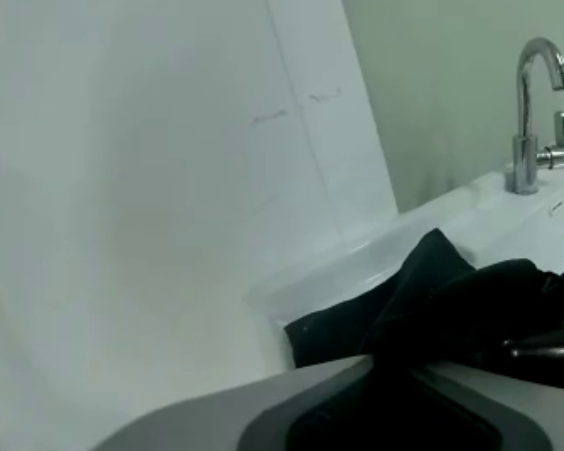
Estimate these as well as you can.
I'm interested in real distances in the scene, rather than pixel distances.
Prompt: need distance the spot at pixel (x=286, y=119) to the spot at pixel (x=193, y=308)
Response: 263mm

Prompt: depth of the spot at pixel (x=394, y=85)
Response: 430mm

Prompt: Looking at this photo, what's the depth of the spot at pixel (x=201, y=34)?
Response: 267mm

